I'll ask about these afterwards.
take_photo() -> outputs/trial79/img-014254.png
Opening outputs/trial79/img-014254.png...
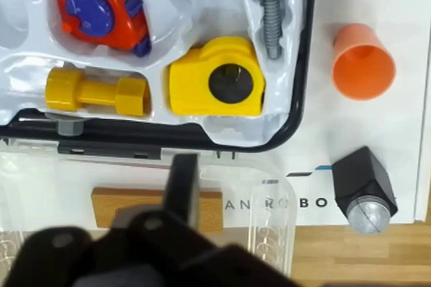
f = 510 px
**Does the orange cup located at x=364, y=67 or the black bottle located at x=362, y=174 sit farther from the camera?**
the black bottle

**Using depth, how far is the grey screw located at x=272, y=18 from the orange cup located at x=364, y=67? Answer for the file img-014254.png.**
about 73 mm

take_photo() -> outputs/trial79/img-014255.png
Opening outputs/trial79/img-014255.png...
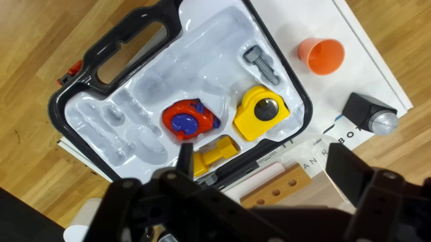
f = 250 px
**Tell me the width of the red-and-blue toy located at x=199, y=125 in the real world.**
about 59 mm

